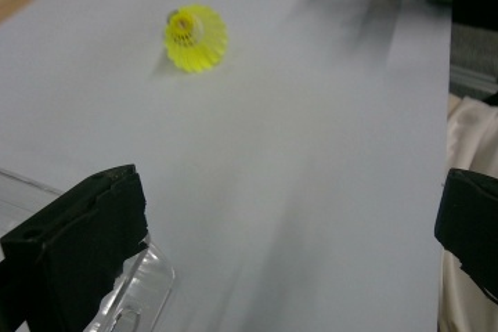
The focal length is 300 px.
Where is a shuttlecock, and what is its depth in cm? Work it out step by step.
Location: (195, 33)
Edge pixels: (165, 38), (227, 38)
Size in pixels = 227 - 165 = 62 px
Physical size ≈ 6.2 cm
Depth = focal length × physical size / size in pixels = 300 × 6.2 / 62 = 30.0 cm
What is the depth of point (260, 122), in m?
0.28
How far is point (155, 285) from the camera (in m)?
0.21
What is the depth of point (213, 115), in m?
0.29
